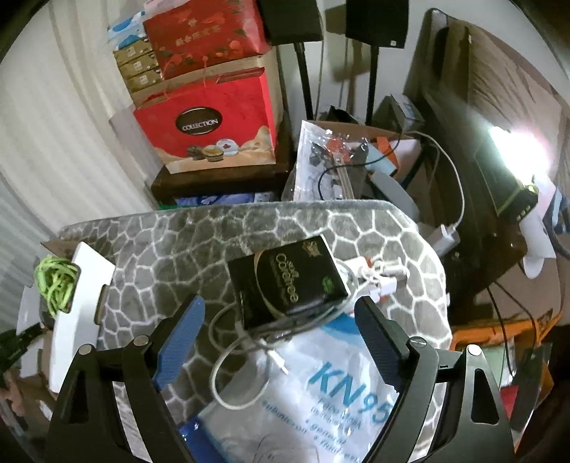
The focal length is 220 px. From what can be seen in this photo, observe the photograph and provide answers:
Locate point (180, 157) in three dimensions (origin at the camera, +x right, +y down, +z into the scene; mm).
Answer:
(-267, -212, 520)

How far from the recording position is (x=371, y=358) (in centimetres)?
13.8

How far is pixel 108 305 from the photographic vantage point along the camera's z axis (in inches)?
7.42

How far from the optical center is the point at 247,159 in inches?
20.82

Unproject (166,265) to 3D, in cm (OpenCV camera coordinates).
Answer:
(-11.9, 3.1, 20.7)

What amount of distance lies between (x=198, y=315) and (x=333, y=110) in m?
0.840

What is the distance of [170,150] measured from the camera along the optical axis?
49.8 cm

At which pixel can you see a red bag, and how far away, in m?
[210,125], 0.435 m

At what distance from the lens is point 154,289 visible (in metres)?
0.194

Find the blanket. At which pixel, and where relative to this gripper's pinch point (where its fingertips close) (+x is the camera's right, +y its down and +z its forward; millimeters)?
(170, 249), offset (-119, -22, 87)

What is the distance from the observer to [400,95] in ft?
2.051

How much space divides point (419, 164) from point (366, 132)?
16.5cm

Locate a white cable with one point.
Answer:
[227, 360]

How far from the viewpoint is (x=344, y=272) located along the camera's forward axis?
0.181 metres

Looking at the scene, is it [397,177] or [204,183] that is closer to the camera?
[397,177]

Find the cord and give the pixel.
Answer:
(55,281)

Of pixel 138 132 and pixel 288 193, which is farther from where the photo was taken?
pixel 138 132

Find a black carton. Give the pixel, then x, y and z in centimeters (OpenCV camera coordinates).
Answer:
[288, 281], at (0.6, 2.9, 13.9)

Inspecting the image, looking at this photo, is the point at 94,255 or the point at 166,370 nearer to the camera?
the point at 166,370

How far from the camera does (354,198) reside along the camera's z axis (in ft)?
1.410

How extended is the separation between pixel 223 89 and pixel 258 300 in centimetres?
41.6

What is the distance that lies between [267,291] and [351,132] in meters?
0.526
